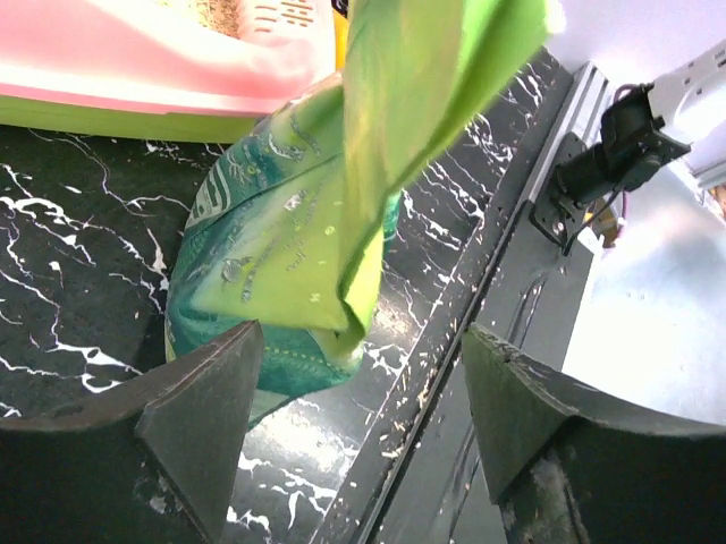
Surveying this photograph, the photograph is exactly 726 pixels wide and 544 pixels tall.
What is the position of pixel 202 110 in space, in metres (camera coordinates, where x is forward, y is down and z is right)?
(0.295, -0.111, -0.109)

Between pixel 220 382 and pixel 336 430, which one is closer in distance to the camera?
pixel 220 382

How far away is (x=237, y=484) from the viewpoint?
0.304m

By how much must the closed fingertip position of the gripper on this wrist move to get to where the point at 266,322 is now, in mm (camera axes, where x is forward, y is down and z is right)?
(8, -3, -33)

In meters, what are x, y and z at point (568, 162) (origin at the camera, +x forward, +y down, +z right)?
(0.563, -0.146, 0.262)

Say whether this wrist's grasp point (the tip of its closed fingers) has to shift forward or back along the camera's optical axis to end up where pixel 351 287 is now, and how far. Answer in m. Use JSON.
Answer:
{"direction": "back", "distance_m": 0.031}

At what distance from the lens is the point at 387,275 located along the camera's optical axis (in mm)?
419

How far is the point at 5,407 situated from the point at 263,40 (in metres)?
0.297

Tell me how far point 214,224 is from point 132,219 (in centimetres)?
11.9

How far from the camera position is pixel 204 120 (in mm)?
319

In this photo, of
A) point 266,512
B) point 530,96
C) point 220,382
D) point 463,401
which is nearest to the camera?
point 220,382

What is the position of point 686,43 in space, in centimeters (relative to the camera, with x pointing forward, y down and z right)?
(67.9, -36.1, 50.0)

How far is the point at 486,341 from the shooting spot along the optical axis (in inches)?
4.88

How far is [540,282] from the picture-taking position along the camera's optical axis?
50.8 centimetres

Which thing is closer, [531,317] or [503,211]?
[531,317]

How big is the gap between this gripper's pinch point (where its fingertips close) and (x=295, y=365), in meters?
0.082

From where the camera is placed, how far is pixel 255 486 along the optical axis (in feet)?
1.014

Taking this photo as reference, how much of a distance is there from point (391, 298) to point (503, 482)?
1.020 ft

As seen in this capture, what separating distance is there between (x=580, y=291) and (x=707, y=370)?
251mm

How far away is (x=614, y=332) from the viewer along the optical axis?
0.539m

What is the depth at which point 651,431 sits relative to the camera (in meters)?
0.064

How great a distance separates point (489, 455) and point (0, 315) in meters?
0.308

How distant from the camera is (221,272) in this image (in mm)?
179

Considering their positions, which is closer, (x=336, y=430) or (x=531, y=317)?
(x=336, y=430)

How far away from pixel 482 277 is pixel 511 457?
0.402 metres

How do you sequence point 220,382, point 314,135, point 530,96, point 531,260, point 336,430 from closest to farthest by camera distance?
1. point 220,382
2. point 314,135
3. point 336,430
4. point 531,260
5. point 530,96

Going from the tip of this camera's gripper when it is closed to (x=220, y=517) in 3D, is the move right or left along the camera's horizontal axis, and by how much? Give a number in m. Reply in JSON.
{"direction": "left", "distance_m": 0.035}
